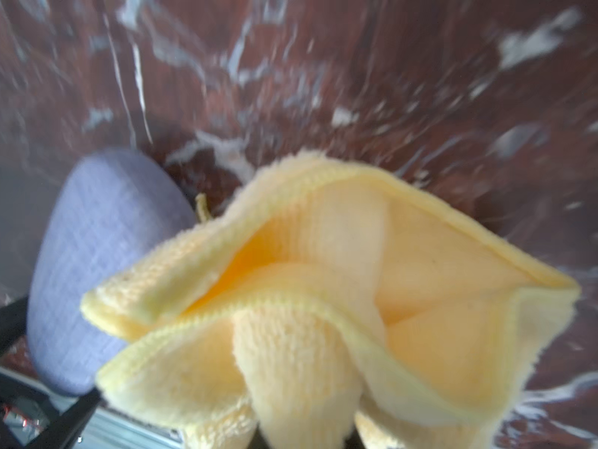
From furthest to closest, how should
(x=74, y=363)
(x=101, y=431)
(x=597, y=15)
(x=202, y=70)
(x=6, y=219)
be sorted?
(x=101, y=431)
(x=6, y=219)
(x=74, y=363)
(x=202, y=70)
(x=597, y=15)

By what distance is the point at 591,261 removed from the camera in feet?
0.27

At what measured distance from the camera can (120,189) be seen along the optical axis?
9.2 centimetres

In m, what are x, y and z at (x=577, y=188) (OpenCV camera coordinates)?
(0.085, -0.010, 0.074)

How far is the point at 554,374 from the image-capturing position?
0.10 m

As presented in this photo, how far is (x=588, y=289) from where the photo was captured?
8.6cm

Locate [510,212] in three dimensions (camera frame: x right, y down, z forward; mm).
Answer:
(71, -4, 83)

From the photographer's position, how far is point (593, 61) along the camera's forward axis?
62 mm

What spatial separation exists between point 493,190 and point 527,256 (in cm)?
2.7

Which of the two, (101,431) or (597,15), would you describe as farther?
(101,431)

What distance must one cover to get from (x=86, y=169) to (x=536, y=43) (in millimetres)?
145

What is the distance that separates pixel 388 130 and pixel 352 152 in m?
0.01

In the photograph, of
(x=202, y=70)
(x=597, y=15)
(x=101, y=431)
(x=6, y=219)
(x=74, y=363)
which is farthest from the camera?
(x=101, y=431)

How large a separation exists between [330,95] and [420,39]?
0.094ft

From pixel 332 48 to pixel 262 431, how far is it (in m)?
0.10

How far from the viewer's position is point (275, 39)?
0.08 meters

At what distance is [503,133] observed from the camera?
74mm

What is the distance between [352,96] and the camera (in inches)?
3.20

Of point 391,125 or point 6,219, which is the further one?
point 6,219

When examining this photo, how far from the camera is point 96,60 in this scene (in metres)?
0.10

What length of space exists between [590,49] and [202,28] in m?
0.11

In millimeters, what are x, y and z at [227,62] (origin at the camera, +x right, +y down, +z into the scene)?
(-24, -52, 88)
